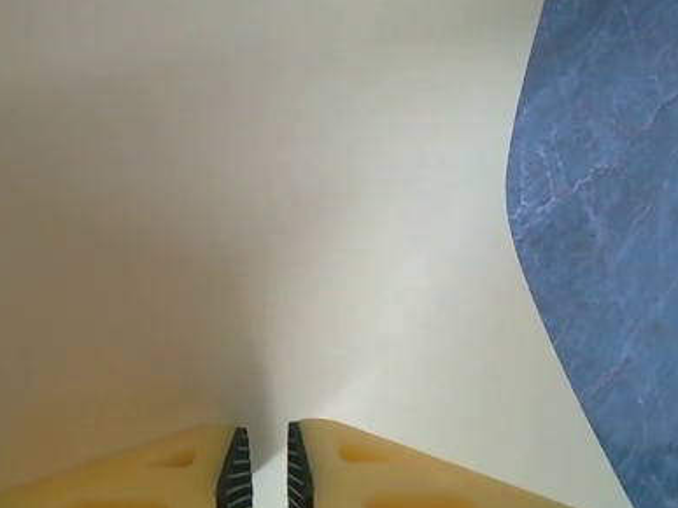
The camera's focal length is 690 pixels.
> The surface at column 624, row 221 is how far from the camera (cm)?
~15.8 centimetres
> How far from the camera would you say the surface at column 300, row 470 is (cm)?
~8.4 centimetres
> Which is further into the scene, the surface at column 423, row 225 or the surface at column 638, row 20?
the surface at column 638, row 20
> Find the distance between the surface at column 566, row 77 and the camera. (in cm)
~12.7 centimetres
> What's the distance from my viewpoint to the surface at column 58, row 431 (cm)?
~7.2 centimetres
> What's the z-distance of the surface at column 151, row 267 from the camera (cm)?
~7.4 centimetres
